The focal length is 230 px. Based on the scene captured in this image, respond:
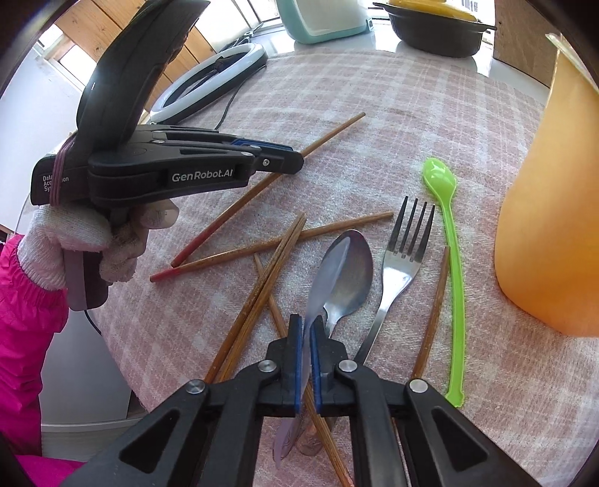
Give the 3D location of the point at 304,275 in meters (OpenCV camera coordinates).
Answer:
(0.002, 0.010, 0.152)

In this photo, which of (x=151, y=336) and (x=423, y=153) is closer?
(x=423, y=153)

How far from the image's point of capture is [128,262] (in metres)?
0.126

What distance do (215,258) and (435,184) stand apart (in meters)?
0.176

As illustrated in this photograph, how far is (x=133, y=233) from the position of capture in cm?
11.8

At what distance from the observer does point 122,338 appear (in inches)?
7.71

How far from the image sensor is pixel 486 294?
0.360 ft

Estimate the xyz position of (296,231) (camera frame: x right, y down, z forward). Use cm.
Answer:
(-0.3, -2.0, 15.7)

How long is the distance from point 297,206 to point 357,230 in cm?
5.0

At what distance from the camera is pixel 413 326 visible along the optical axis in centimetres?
12.1

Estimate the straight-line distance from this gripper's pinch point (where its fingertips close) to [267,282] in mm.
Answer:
40

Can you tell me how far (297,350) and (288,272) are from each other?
7.4 cm

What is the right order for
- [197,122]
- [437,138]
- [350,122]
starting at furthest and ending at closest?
[197,122], [350,122], [437,138]

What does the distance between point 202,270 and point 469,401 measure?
0.221 metres

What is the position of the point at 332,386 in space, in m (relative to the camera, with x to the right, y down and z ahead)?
(0.011, 0.045, 0.073)

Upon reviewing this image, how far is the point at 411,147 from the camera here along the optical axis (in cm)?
15.5

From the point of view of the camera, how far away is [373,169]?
16.0 cm

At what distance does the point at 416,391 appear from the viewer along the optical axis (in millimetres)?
61

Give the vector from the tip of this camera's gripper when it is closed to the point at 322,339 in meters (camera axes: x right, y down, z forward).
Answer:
(0.009, -0.001, -0.029)

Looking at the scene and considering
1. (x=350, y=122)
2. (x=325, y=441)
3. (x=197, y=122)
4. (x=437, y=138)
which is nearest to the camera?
(x=325, y=441)

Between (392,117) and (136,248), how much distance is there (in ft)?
0.763

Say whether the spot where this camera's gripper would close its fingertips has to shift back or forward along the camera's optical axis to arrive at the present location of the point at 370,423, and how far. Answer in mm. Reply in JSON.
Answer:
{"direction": "back", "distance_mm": 79}

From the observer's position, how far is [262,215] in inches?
7.01

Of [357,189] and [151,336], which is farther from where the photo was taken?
[151,336]

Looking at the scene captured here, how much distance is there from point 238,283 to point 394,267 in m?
0.110

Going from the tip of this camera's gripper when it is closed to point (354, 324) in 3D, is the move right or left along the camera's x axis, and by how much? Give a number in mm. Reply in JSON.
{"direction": "right", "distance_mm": 31}

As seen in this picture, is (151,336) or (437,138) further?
(151,336)
